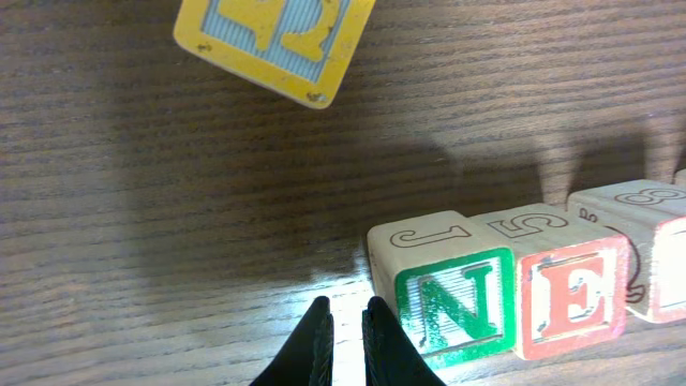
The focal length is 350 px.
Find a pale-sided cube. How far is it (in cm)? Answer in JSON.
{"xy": [570, 252], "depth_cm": 8.4}
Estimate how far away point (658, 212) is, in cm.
9.5
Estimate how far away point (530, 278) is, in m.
0.084
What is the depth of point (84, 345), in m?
0.102
